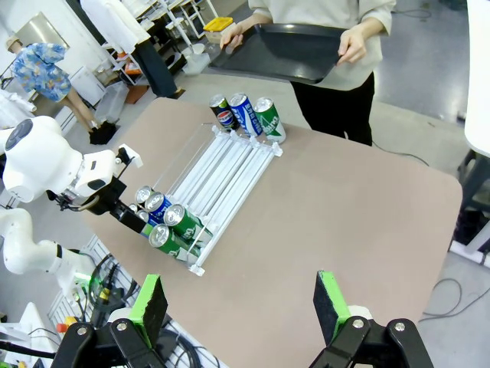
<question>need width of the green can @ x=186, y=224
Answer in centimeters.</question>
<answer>Roughly 5.3 cm.</answer>
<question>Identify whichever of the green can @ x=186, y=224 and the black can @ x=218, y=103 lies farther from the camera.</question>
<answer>The more distant is the black can.</answer>
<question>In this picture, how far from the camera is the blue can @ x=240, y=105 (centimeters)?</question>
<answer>It's 69.0 cm away.</answer>
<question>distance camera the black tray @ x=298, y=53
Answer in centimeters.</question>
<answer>72.6 cm or so.</answer>
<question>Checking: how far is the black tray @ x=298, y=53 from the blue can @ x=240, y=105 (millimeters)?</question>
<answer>Somewhere around 245 mm.</answer>
